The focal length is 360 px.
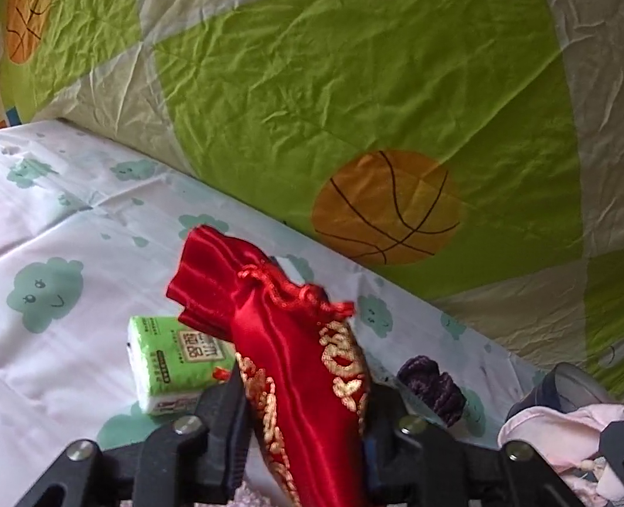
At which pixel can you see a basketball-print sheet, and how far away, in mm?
(369, 72), 301 mm

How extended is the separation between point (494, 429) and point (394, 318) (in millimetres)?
156

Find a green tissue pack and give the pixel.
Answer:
(175, 359)

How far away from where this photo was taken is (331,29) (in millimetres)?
287

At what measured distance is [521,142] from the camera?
1.000ft

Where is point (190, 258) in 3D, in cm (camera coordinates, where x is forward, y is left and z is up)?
(11.6, 4.1, -0.1)

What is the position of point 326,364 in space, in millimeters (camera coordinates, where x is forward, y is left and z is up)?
(87, -4, -28)

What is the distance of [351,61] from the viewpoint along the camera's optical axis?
11.76 inches

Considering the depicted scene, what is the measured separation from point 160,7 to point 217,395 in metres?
0.38

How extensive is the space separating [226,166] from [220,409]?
0.32m

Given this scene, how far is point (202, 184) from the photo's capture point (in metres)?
0.39

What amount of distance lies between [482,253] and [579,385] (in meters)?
0.22

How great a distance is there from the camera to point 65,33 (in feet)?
0.98

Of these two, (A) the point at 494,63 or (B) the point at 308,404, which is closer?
(B) the point at 308,404

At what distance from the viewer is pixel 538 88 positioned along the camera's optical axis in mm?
279

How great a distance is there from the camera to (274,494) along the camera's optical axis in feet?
0.48

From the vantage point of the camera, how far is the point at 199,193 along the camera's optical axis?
0.38 metres

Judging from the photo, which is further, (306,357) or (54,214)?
(54,214)

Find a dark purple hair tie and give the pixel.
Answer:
(430, 385)

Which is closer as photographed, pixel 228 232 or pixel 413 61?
pixel 413 61
